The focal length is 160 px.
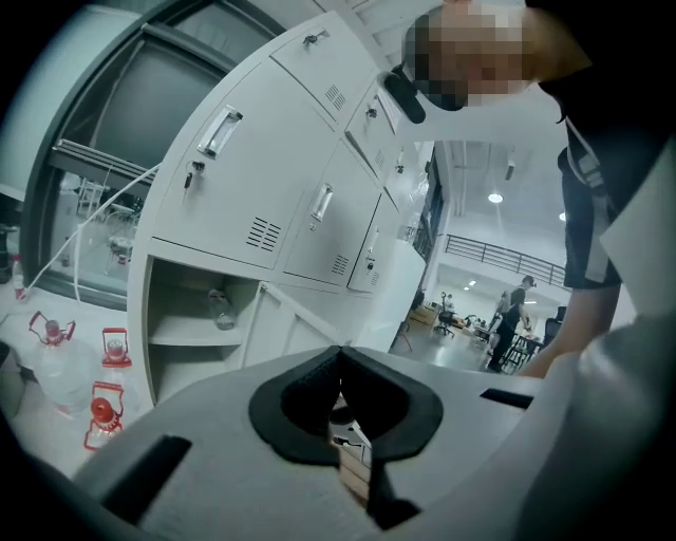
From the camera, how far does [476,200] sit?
14.633ft

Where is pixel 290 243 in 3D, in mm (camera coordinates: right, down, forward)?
(-118, -63, 394)

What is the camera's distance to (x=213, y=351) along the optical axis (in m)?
0.51

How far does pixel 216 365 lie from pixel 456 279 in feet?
22.37

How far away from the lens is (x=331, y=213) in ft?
1.52

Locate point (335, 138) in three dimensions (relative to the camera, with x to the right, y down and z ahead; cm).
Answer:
(-0.6, -37.6, 38.7)

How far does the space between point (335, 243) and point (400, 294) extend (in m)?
0.69

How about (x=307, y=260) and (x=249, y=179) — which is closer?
(x=249, y=179)

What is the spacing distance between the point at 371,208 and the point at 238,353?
27.90 inches

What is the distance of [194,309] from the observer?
41.8 centimetres

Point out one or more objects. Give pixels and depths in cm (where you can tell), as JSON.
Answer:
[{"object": "clear bottle", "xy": [218, 309]}, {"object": "lockers", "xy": [264, 180], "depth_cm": 29.7}]

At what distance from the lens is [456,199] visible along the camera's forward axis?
504.3cm

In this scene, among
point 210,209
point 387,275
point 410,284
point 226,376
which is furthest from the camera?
point 410,284

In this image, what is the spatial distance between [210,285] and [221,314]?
0.24m

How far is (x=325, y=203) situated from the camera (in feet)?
1.44

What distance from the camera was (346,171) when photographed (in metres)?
0.46

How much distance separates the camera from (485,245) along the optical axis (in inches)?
182.03

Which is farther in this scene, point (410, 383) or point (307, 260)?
point (307, 260)
